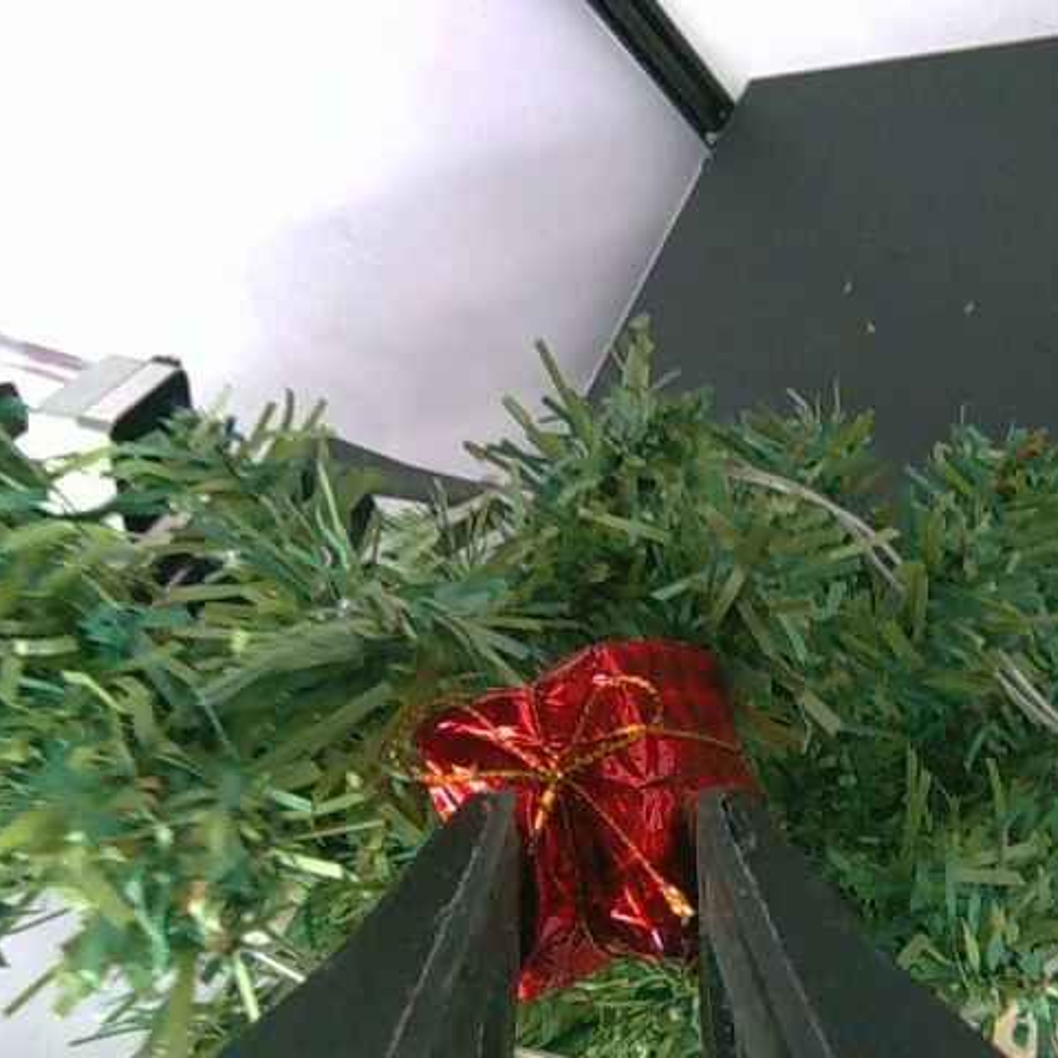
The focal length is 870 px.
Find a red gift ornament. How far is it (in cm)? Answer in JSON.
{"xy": [583, 796], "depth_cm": 9.6}
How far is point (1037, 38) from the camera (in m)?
0.523
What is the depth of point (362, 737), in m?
0.120
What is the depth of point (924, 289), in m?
0.510
